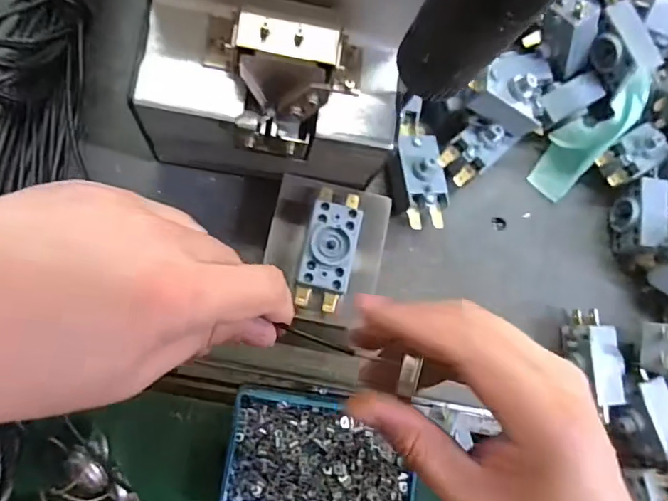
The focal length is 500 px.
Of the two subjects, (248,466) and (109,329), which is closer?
(109,329)

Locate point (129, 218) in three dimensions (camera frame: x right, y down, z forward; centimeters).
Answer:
(-6.8, -1.1, 16.7)

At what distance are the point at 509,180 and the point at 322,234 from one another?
151mm

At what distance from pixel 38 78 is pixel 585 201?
0.338 m

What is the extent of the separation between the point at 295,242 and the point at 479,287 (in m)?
0.127

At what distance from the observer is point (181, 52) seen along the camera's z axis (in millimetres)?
233

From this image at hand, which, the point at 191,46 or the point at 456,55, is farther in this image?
the point at 191,46

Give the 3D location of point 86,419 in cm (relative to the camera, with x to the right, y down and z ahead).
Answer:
(-14.4, 9.8, 29.3)

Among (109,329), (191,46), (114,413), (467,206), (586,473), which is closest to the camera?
(109,329)

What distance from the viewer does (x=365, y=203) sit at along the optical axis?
0.979 feet

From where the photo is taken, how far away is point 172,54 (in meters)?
0.232

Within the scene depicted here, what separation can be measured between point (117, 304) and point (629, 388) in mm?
299

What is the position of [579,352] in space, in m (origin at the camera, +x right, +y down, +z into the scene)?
(0.149, 0.062, 0.309)

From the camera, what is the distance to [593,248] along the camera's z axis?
344 millimetres

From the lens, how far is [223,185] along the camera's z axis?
31.0 cm

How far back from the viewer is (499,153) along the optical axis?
0.320 m

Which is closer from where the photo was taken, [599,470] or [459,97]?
[599,470]

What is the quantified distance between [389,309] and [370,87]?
0.125 meters

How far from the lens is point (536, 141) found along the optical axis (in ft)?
1.154

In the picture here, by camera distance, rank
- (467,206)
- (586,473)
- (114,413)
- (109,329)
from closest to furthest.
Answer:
(109,329)
(586,473)
(114,413)
(467,206)

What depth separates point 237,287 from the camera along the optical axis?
0.173m

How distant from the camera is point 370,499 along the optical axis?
30.2 cm

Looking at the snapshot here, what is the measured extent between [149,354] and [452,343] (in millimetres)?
103
